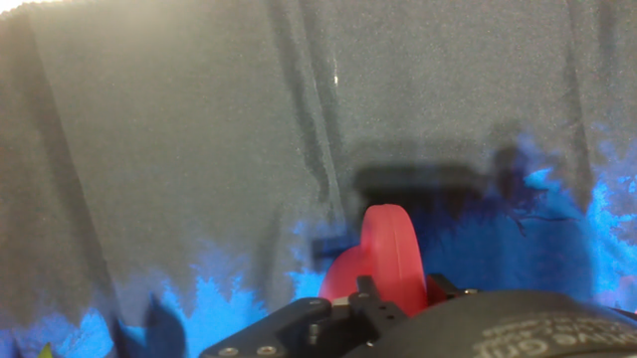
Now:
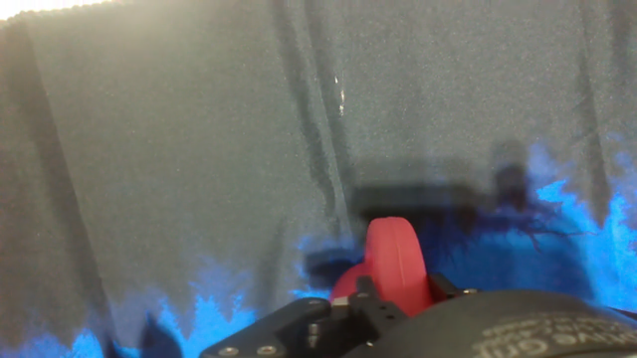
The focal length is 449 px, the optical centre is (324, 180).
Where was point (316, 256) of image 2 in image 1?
[311, 240]
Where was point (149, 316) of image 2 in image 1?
[153, 297]
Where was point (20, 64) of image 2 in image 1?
[23, 54]
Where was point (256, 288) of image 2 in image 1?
[253, 271]
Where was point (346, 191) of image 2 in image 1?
[340, 178]
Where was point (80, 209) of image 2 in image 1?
[84, 195]
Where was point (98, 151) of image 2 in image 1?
[100, 139]
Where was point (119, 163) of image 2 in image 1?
[121, 151]
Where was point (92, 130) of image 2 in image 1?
[94, 119]
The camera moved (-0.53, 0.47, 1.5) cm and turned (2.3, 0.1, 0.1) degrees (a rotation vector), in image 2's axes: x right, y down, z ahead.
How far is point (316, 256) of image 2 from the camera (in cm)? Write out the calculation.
In image 1: (311, 240)
Lens distortion: small
With the camera's turn undone = (311, 240) rotated by (-2.3, -0.1, -0.1) degrees = (310, 258)
Parallax in x = 310 - 316 = -6 px, too small to triangulate
Estimated depth: about 37.9 cm
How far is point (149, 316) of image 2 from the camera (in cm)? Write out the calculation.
In image 1: (153, 297)
Lens distortion: small
With the camera's turn undone = (153, 297) rotated by (-2.3, -0.1, -0.1) degrees = (150, 317)
Parallax in x = 150 - 149 = 1 px, too small to triangulate
Estimated depth: about 38.9 cm
